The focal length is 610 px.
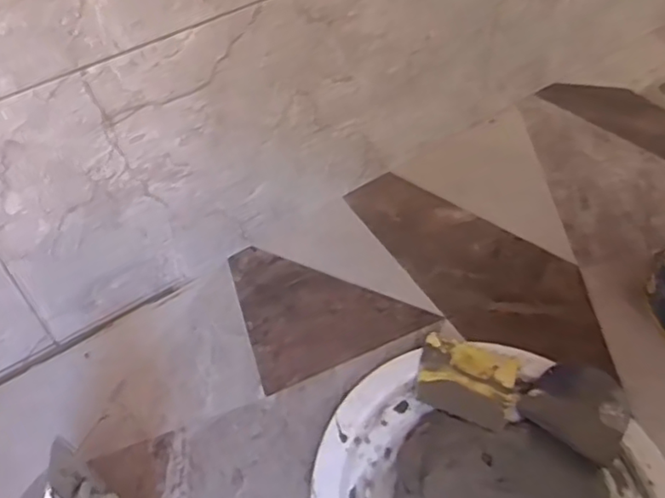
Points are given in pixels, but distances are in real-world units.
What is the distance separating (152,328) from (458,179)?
466 mm

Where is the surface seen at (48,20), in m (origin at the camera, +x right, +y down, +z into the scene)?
(-0.201, -0.161, 0.407)

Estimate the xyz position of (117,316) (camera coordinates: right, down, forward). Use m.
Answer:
(-0.237, 0.074, 0.663)

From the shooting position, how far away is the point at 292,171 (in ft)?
2.247

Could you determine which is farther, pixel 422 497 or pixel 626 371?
pixel 626 371

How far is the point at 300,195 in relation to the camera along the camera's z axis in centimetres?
72.6

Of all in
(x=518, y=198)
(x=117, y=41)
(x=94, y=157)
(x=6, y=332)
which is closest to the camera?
(x=117, y=41)

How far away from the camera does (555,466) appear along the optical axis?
55.4 centimetres

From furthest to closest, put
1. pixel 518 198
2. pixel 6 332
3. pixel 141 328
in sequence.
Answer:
1. pixel 518 198
2. pixel 141 328
3. pixel 6 332

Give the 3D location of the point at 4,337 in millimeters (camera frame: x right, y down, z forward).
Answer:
(-322, 87, 585)

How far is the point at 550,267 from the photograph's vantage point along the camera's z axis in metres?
0.697

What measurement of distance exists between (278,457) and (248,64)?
1.182 feet

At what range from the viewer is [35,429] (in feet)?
1.878

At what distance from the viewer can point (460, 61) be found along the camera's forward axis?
0.730 m

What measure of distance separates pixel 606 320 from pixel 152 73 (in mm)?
503

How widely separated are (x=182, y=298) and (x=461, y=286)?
1.010 feet

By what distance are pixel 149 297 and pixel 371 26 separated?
378mm

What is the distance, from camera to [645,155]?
2.634 ft

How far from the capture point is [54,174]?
0.491 metres

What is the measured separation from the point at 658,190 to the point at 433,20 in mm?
355

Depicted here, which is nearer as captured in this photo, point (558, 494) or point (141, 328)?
point (558, 494)

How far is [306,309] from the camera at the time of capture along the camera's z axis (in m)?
0.673

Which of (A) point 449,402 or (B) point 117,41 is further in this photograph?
(A) point 449,402
